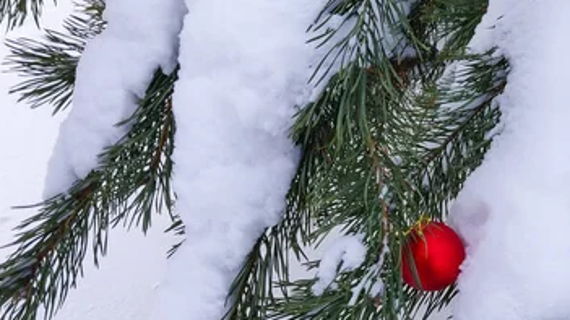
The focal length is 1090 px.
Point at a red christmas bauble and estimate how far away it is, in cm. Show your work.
Pixel: (432, 257)
Edge pixels: (421, 289), (442, 223)
Span in the image = sqrt((442 - 421)^2 + (289 - 223)^2) = 69 px
Real span: about 5.8 cm
Distance from the camera = focal length * real span / span in the image = 1090 * 5.8 / 69 = 91.6 cm
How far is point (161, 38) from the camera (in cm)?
97.8
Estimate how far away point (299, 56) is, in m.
0.891
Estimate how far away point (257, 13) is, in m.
0.886
